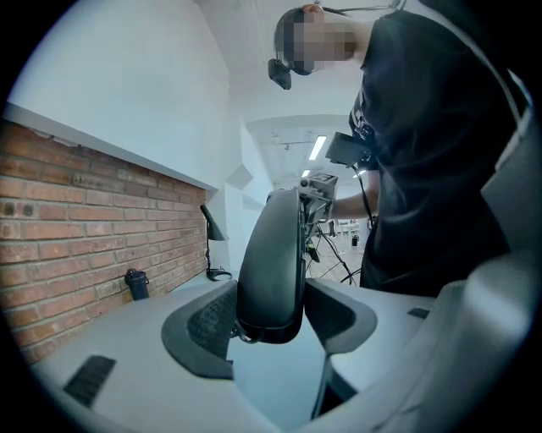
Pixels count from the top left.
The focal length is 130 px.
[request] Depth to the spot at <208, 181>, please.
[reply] 33.0 inches
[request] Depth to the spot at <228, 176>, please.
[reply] 38.5 inches
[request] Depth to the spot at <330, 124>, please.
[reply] 45.0 inches
